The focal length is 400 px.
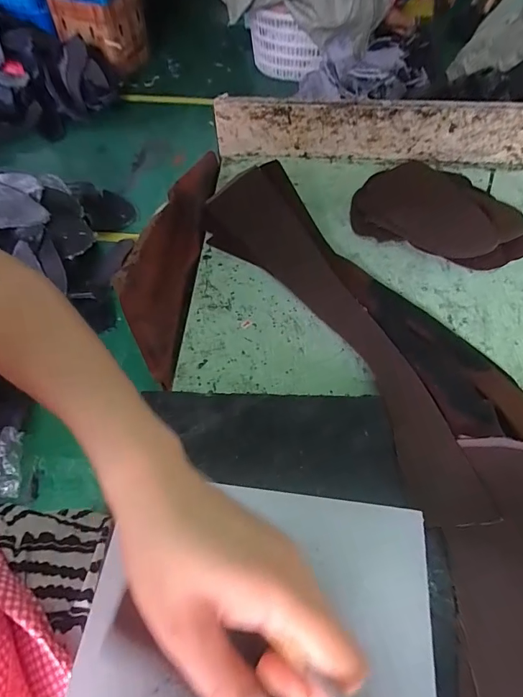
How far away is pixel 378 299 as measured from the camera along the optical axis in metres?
0.41

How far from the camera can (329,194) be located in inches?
20.58

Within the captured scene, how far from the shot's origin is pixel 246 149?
1.850ft

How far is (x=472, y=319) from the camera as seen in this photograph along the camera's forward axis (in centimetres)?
41.0

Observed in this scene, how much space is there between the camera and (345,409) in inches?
13.18

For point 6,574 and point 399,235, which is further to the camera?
point 399,235

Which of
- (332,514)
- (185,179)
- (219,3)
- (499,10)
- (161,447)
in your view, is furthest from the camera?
(219,3)

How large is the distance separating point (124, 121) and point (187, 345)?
6.592ft

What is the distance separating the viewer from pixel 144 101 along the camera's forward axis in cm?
214.6

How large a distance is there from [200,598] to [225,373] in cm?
23.2

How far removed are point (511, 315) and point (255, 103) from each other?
0.39 meters

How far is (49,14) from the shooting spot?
1.98 metres

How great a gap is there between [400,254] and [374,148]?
18.9cm

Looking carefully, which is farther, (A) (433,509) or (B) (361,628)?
(A) (433,509)

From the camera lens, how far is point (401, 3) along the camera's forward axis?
2.19m

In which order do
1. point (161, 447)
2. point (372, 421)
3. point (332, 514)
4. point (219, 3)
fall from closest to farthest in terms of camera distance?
point (161, 447) → point (332, 514) → point (372, 421) → point (219, 3)

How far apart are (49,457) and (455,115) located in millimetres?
1148

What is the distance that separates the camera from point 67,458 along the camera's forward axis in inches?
42.47

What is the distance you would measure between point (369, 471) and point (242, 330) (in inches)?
7.25

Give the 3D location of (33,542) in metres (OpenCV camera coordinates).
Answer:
(-0.216, 0.184, 0.381)

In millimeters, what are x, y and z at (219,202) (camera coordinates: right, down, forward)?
(-50, -172, 478)

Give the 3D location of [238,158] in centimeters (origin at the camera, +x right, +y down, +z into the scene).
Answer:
(-3.2, -26.6, 56.9)

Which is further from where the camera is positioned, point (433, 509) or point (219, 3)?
point (219, 3)
